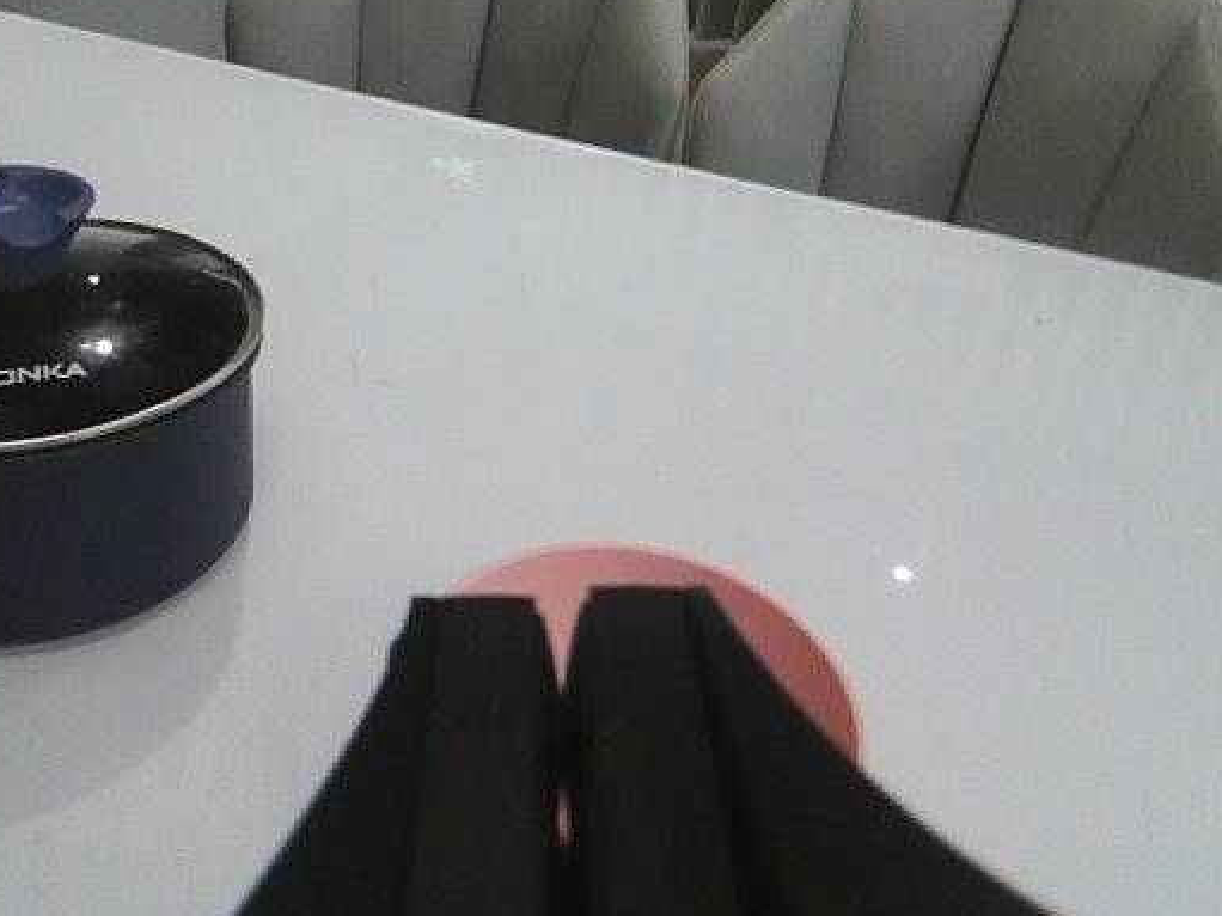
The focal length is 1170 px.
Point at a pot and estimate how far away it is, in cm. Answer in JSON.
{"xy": [17, 417], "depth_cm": 37.9}
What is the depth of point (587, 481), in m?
0.534
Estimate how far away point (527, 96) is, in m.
1.208
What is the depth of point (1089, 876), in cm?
37.6
